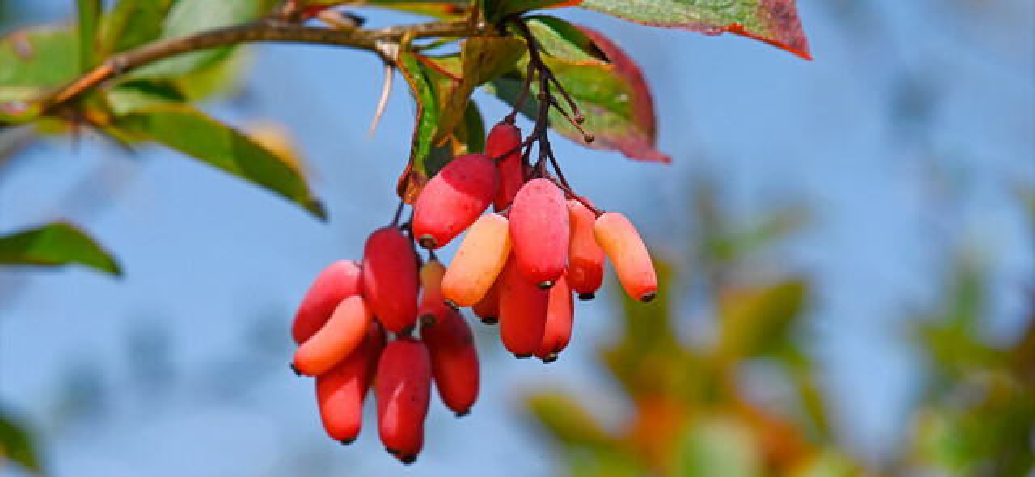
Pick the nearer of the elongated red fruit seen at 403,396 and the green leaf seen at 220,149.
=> elongated red fruit
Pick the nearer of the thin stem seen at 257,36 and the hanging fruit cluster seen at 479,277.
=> hanging fruit cluster
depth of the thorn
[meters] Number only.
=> 0.15
